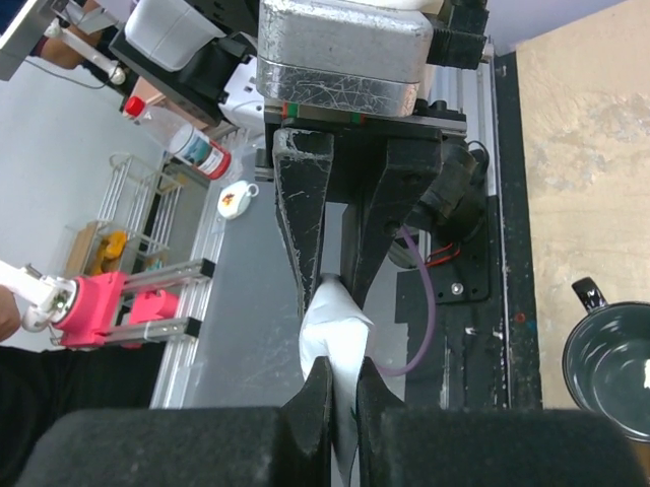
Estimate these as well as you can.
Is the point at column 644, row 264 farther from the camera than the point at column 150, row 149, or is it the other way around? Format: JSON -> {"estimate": "point at column 150, row 149"}
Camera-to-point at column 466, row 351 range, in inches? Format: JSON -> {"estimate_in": 18.1}
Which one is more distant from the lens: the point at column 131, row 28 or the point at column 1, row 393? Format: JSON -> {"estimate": "point at column 1, row 393"}
